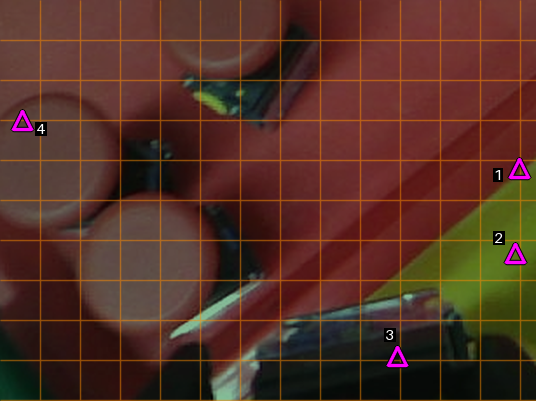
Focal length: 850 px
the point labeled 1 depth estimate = 271 mm.
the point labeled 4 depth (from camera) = 242 mm.
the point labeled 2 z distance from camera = 296 mm.
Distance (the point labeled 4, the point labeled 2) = 169 mm.
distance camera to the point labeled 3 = 115 mm.
